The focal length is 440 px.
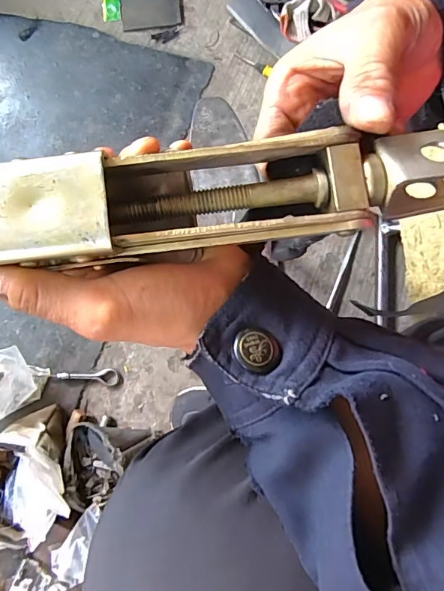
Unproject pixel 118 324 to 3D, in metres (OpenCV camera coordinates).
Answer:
(-0.046, 0.011, 0.188)

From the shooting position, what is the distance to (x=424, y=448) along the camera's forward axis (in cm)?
18.7

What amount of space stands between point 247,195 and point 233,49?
654 millimetres

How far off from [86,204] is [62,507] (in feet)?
1.45

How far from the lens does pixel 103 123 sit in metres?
0.68

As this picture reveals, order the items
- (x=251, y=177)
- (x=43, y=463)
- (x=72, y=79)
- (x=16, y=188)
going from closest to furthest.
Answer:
(x=16, y=188), (x=251, y=177), (x=43, y=463), (x=72, y=79)

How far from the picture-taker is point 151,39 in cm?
71.1

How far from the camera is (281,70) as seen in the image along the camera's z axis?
22.9 centimetres

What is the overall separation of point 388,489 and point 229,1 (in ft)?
2.65

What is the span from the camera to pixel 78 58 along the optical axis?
68.9cm

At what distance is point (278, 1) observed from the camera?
0.70 meters

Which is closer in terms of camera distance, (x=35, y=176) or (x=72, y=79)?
(x=35, y=176)

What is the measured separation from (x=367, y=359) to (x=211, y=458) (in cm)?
9.5

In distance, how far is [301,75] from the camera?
0.745 feet

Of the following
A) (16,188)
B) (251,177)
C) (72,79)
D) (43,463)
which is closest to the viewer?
(16,188)

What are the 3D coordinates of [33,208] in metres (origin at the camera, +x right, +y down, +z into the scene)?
(-0.078, -0.036, 0.166)

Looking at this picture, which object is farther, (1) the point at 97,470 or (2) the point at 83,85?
(2) the point at 83,85

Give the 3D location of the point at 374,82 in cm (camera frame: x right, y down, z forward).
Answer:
(6.7, -9.7, 19.1)

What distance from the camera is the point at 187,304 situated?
0.653ft

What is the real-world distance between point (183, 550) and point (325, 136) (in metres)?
0.19

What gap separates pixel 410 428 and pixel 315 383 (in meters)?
0.04

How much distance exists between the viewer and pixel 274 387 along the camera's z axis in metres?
0.19

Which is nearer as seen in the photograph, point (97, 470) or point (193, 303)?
point (193, 303)
